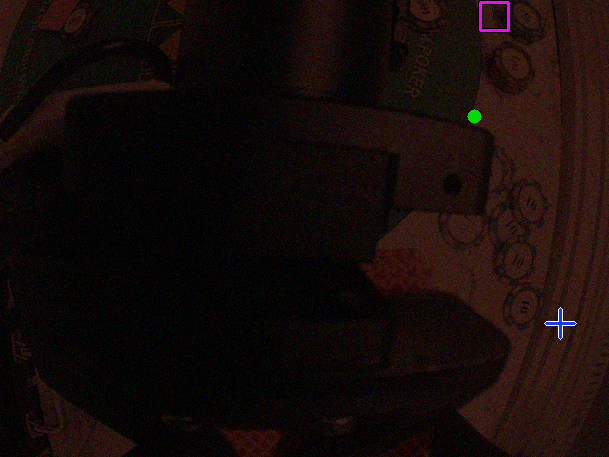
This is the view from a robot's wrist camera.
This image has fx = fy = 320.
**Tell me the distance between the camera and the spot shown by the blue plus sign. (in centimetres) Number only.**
22

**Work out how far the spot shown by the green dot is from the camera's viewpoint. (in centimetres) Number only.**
21

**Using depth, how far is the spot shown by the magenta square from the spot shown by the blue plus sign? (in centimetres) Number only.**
28

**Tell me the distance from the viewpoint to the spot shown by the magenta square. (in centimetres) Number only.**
20

